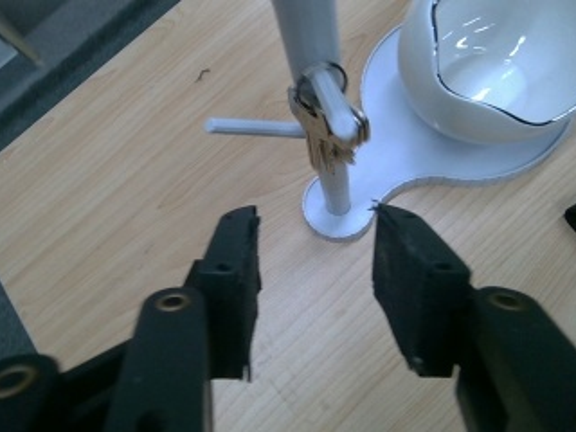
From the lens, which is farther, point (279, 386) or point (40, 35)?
point (40, 35)

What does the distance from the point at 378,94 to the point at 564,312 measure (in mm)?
218

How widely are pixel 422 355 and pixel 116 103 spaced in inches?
16.11

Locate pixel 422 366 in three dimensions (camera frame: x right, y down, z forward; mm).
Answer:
(28, 31, 82)

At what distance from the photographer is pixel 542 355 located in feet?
0.192

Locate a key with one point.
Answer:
(324, 135)

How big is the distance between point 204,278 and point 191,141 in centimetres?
31.8

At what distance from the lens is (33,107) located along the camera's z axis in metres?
1.222

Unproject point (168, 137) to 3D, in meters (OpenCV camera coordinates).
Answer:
(-0.117, -0.077, 0.378)

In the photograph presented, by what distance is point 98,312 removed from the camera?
337mm

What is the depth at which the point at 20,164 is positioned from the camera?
0.400 metres

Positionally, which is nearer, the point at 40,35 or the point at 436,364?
the point at 436,364

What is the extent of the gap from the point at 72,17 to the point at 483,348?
161.4 centimetres

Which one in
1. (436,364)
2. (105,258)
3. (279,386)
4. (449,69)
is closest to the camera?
(436,364)

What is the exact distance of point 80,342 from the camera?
332mm

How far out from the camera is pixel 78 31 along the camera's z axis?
128.1cm

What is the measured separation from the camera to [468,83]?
0.326m

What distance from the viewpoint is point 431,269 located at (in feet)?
0.248
